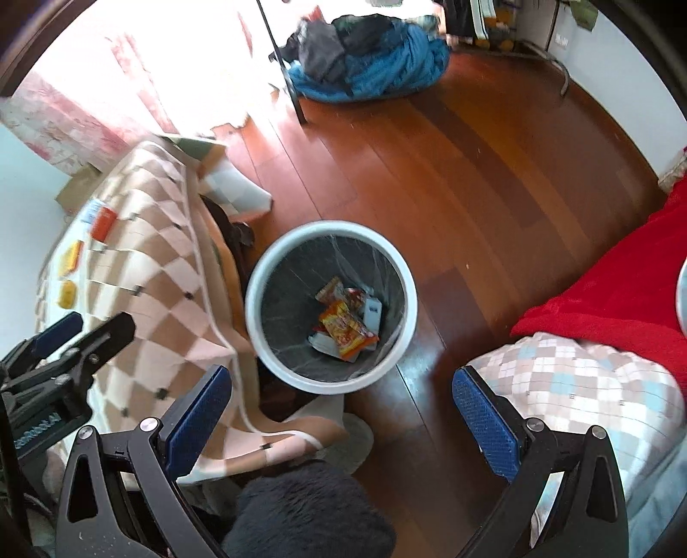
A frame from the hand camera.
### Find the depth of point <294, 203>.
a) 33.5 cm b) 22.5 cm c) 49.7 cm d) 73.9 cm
d

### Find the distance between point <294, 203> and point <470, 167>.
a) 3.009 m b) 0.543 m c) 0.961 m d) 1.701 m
b

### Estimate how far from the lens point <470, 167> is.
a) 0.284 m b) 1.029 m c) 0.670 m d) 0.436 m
c

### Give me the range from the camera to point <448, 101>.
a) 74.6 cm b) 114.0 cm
a

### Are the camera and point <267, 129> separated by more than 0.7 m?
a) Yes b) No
a

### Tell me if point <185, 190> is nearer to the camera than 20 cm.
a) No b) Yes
a

